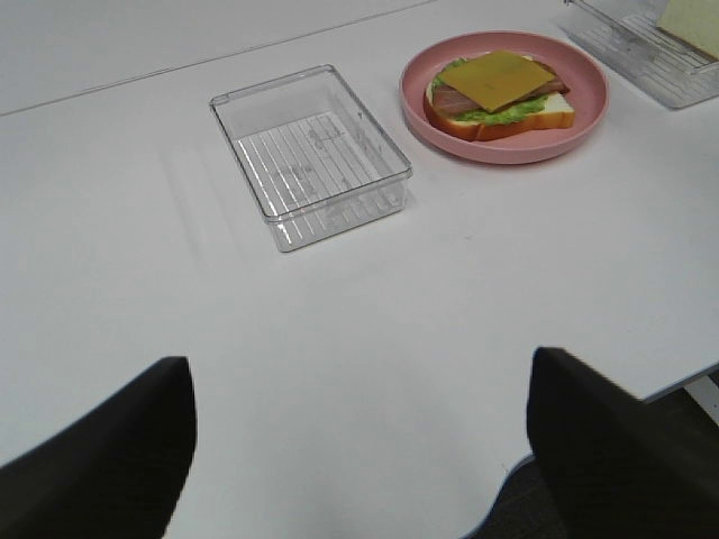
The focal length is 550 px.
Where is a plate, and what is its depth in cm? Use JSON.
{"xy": [530, 146], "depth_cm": 54.2}
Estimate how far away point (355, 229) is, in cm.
49.0
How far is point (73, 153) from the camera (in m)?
0.579
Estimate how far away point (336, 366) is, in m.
0.400
